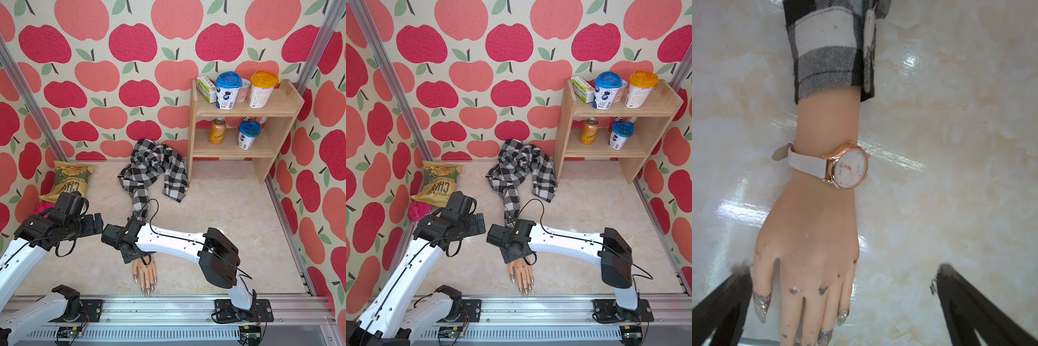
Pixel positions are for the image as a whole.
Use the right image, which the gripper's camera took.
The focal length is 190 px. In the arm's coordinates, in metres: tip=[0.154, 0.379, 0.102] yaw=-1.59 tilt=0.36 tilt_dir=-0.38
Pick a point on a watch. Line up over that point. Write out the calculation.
Watch: pixel (850, 168)
Where the gripper would land: (831, 234)
Error right in the image ≈ 0.010 m
Error up in the image ≈ 0.048 m
Image right, in the arm's axes = (cos(yaw), sin(yaw)) = (cos(-1.59), sin(-1.59)) = (-0.019, -1.000)
Image up, in the arm's axes = (-sin(yaw), cos(yaw)) = (1.000, -0.019)
Move = error right × image right + error up × image up = 0.010 × (-0.019, -1.000) + 0.048 × (1.000, -0.019) = (0.048, -0.011) m
Target = tip + move = (0.154, 0.379) + (0.048, -0.011) = (0.202, 0.368) m
Distance to move = √(0.048² + (-0.011)²) = 0.049 m
Lined up already (within 0.02 m)? 0.049 ≥ 0.02, so no
